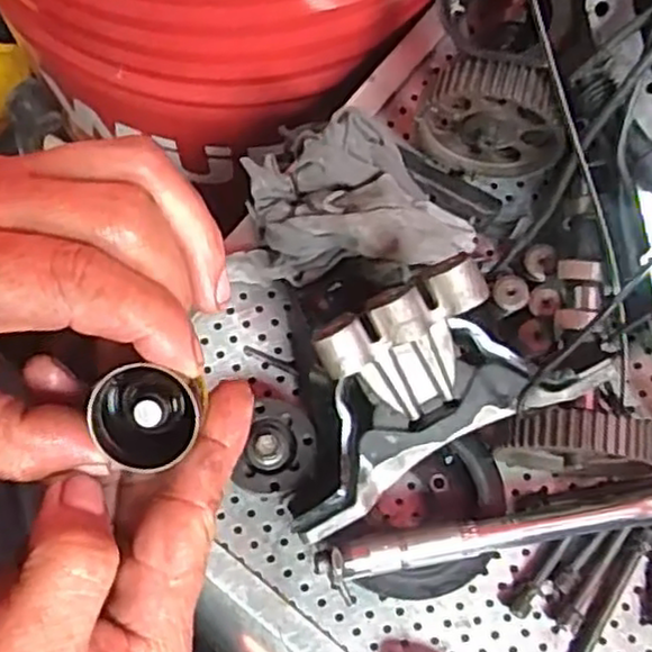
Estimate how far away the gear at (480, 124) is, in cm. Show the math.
Endpoints: (415, 117), (560, 117)
Real size ≈ 11.0 cm
Size in pixels = 560 − 415 = 145 px
Focal length ≈ 780 px
Depth = focal length × real size ÷ size in pixels = 780 × 11.0 ÷ 145 = 59.2 cm
